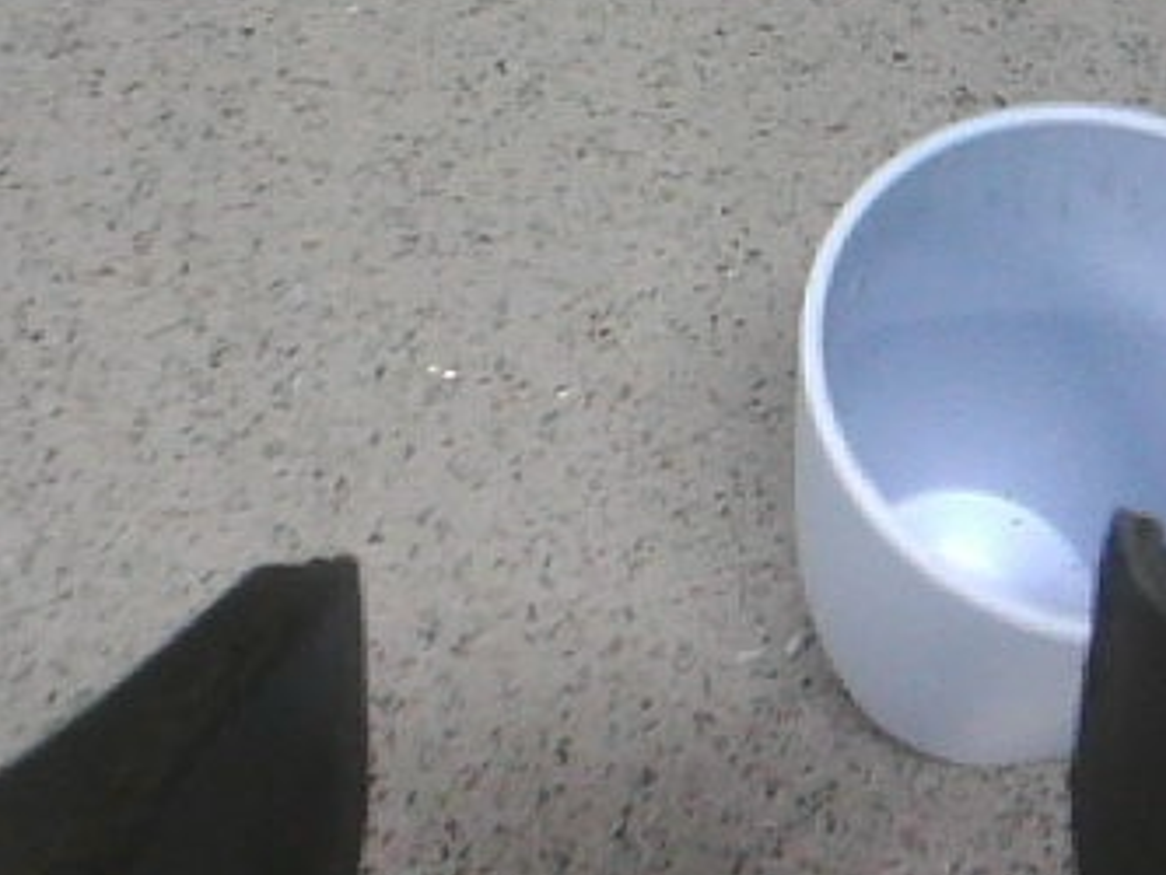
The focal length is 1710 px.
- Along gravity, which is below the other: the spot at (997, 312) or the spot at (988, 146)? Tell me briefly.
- It's the spot at (997, 312).
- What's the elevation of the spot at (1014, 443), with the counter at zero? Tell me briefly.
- Its height is 15 millimeters.
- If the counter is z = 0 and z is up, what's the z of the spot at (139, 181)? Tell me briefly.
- It's 0 millimeters up.
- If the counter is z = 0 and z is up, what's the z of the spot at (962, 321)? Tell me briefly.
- It's 51 millimeters up.
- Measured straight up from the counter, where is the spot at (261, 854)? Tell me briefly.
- It's 198 millimeters up.
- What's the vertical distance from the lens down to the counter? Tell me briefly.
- It's 298 millimeters up.
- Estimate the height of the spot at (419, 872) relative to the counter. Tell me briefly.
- It's 0 millimeters up.
